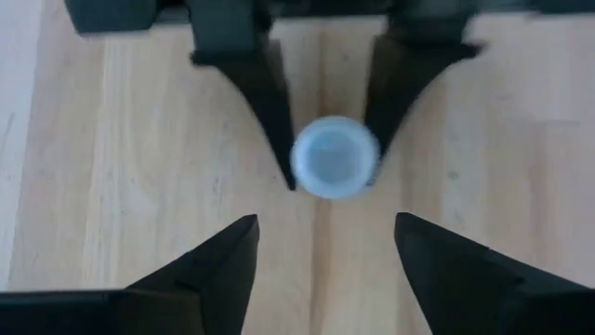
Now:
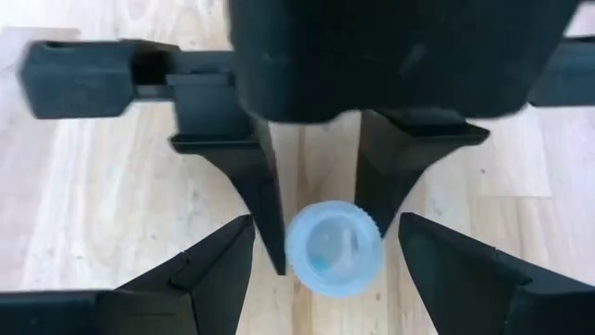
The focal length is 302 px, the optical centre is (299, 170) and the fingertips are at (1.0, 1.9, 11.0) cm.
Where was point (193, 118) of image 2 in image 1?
[208, 36]
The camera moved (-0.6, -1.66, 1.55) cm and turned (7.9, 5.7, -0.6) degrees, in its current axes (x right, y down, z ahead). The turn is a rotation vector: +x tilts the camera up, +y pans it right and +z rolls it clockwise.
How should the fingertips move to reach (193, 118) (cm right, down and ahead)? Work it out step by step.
Match in image 1: (208, 36)
Lens distortion: small
Without the rotation = (208, 36) rotated by (-7.9, -5.7, 0.6) degrees = (181, 79)
Disparity in y = 79 − 118 = -39 px
Pixels from centre = 79 − 170 = -91 px
Depth = (focal length × move down − pixels from centre × move ahead) / disparity = (302 × (-1.66) − (-91) × 1.55) / (-39) = (-501.32 − (-141.05)) / (-39) = -360.27 / (-39) = 9.2 cm
Right of the camera = (x − centre x) × depth / focal length = (193 − 299) × 9.2 / 302 = -3.2 cm
Down from the camera = (y − centre y) × depth / focal length = (118 − 170) × 9.2 / 302 = -1.6 cm
Offset = (right, down, depth) − fingertips = (-3.2, -1.6, 9.2) − (1.0, 1.9, 11.0) = (-4.2, -3.5, -1.8) cm
Would the fingertips close on that exact spot? no
